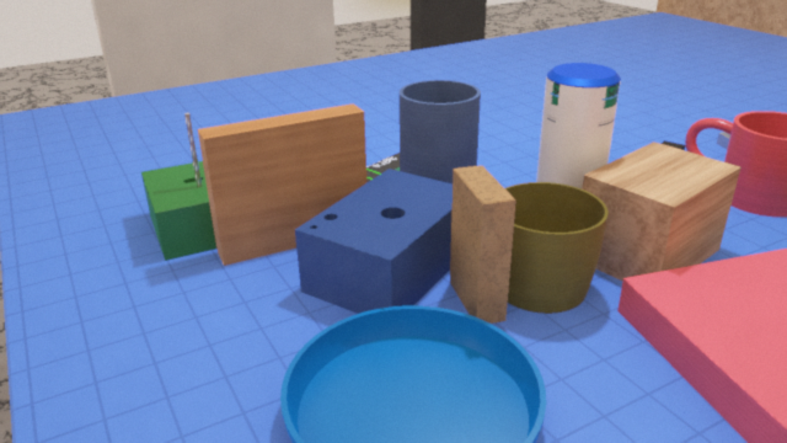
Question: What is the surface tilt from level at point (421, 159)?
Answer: 90 degrees

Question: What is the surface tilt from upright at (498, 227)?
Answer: 0 degrees

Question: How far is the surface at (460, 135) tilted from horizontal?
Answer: 90 degrees

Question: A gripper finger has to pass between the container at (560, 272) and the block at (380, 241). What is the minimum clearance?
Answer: 1 in

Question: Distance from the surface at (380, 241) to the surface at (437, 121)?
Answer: 6 in

